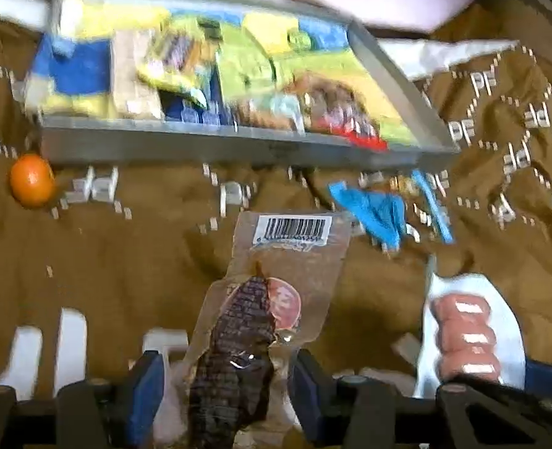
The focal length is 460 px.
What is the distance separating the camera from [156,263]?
254mm

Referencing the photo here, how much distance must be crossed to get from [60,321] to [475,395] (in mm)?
180

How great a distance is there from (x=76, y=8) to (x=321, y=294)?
393 millimetres

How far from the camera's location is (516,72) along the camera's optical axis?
461mm

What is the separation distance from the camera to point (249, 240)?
0.191 m

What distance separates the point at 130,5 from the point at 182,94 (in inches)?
7.77

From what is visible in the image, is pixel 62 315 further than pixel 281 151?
No

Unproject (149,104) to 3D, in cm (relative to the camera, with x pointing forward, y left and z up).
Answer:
(29.5, 8.4, 8.2)

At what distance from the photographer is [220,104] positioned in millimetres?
334

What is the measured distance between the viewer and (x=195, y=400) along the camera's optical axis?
0.441ft

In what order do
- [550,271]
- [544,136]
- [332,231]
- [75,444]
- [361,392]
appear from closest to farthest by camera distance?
1. [75,444]
2. [361,392]
3. [332,231]
4. [550,271]
5. [544,136]

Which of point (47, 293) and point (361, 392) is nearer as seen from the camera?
point (361, 392)

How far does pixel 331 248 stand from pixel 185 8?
38.4 centimetres

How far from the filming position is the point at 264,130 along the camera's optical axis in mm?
335

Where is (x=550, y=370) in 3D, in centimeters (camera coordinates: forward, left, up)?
(18.4, -13.4, -6.7)

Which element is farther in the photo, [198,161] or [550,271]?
[550,271]

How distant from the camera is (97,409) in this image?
0.265 feet

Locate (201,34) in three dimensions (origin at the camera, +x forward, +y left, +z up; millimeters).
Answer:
(443, 73, 198)

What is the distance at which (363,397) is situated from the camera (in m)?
0.094

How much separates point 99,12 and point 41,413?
0.437 metres

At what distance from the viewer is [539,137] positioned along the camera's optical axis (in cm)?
43.7

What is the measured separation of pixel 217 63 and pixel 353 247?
22.3 centimetres

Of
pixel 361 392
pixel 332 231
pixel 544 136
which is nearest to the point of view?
pixel 361 392
